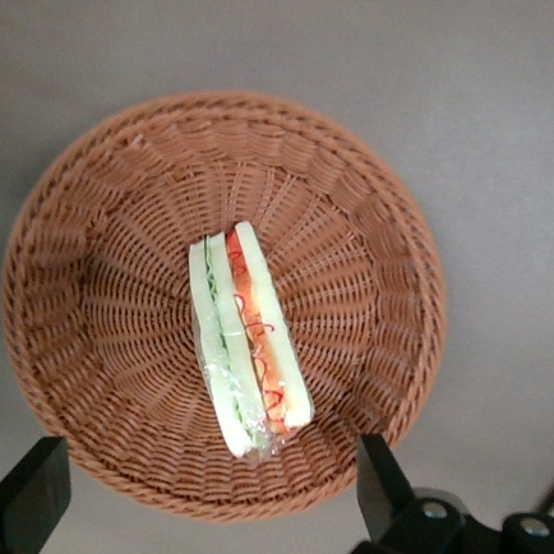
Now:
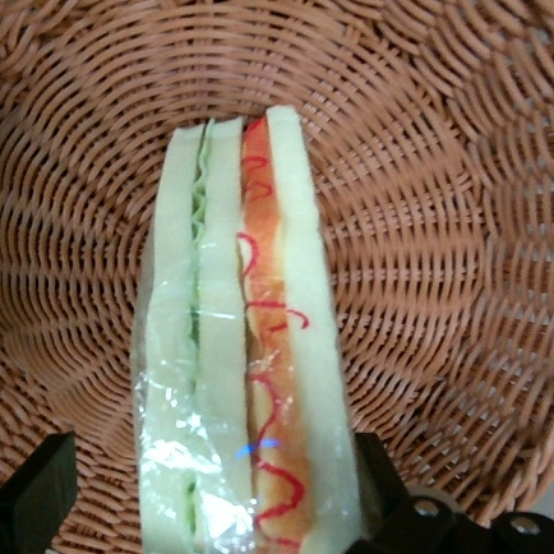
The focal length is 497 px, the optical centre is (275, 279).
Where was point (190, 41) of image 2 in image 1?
[187, 198]
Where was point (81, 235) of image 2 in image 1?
[150, 311]
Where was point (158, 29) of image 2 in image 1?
[169, 195]
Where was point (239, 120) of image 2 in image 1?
[222, 233]
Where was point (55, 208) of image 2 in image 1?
[133, 300]
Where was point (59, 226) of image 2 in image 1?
[137, 309]
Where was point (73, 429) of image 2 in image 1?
[165, 426]
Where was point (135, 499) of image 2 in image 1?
[211, 459]
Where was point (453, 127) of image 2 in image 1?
[336, 208]
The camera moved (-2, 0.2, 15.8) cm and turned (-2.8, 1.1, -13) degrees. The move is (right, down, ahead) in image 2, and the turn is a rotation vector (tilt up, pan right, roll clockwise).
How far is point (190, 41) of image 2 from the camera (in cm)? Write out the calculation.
In image 1: (187, 198)
Lens distortion: small
With the camera's turn undone = (187, 198) rotated by (2.8, -1.1, 13) degrees = (200, 154)
Disparity in y = 154 − 41 = 113 px
Pixels from centre = 154 − 279 = -125 px
Depth = (focal length × move down − pixels from centre × move ahead) ÷ disparity = (497 × 0.2 − (-125) × 15.8) ÷ 113 = (99.4 − (-1975)) ÷ 113 = 2074.4 ÷ 113 = 18.4 cm
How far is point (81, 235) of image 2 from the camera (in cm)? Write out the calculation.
In image 1: (150, 311)
Lens distortion: small
With the camera's turn undone = (150, 311) rotated by (2.8, -1.1, 13) degrees = (139, 257)
Disparity in x = 139 − 81 = 58 px
Pixels from centre = 139 − 275 = -136 px
Depth = (focal length × move right − pixels from centre × move ahead) ÷ disparity = (497 × (-2) − (-136) × 15.8) ÷ 58 = (-994 − (-2148.8)) ÷ 58 = 1154.8 ÷ 58 = 19.9 cm
